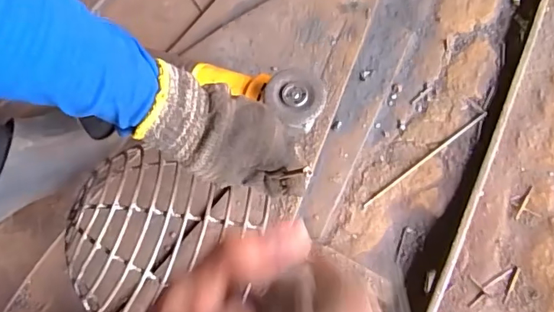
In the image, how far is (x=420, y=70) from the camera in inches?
27.07

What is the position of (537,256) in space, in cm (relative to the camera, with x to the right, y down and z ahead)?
(34.4, 13.3, 62.5)

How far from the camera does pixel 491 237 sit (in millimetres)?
631

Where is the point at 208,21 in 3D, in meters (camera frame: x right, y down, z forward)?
(-0.101, -0.199, 0.701)

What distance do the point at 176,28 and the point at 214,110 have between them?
342 millimetres

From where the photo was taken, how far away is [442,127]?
0.657m

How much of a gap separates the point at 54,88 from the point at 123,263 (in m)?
0.225

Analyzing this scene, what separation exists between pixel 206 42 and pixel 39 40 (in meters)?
0.389

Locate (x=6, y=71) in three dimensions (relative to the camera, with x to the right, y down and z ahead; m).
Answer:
(-0.178, -0.055, 0.311)

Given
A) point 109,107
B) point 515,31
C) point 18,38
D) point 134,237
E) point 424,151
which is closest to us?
point 18,38

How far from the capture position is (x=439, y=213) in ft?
2.043

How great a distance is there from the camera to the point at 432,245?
0.620 metres

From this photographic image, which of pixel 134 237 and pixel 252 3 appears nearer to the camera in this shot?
pixel 134 237

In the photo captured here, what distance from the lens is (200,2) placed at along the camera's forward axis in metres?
0.726

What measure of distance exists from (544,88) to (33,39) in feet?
2.226

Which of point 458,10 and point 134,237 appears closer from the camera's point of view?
point 134,237

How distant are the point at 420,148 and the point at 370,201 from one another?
0.106 metres

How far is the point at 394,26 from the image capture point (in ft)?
2.276

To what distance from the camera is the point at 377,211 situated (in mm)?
623

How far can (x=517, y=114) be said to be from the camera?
0.678m

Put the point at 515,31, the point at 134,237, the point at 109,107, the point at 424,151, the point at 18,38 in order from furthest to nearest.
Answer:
the point at 515,31, the point at 424,151, the point at 134,237, the point at 109,107, the point at 18,38

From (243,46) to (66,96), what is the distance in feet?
1.203

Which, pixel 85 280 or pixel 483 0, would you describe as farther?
pixel 483 0
